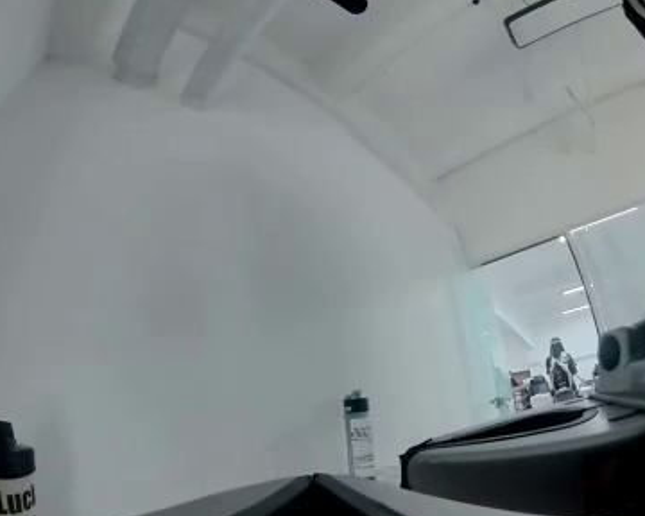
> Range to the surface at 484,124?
around 2.10 meters
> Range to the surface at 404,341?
around 1.03 meters
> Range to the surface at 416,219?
around 1.72 meters
